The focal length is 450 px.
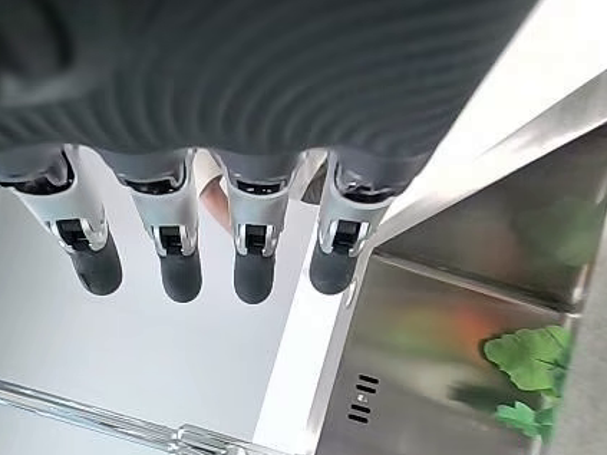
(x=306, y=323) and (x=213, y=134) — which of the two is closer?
(x=213, y=134)

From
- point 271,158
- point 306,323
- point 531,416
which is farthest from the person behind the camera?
point 306,323

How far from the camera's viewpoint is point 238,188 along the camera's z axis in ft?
0.387

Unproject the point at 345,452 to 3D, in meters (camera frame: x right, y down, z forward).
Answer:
(0.042, 0.230, 0.454)

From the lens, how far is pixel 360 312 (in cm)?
46.8

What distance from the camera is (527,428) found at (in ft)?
1.437

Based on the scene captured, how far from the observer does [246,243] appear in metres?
0.152

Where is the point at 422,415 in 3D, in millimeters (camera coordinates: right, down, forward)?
(120, 192, 466)

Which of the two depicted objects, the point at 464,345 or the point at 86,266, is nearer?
the point at 86,266

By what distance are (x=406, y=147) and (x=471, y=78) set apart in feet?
0.051

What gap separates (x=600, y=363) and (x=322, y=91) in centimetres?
12.9

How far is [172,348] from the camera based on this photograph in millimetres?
1725

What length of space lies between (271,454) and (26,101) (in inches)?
18.94

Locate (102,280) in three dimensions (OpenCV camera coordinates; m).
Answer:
(-0.073, 0.019, 0.156)

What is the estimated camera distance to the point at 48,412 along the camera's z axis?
1.458 feet

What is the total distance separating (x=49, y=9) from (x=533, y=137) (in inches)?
8.67

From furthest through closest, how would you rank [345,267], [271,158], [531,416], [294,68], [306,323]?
[306,323] > [531,416] > [345,267] > [271,158] > [294,68]

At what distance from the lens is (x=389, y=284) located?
0.471m

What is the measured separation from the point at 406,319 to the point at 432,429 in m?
0.115

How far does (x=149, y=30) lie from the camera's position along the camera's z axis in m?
0.058

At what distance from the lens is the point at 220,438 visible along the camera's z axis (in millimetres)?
467

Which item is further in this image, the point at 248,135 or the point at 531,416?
the point at 531,416

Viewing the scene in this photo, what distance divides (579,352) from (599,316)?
0.013 m
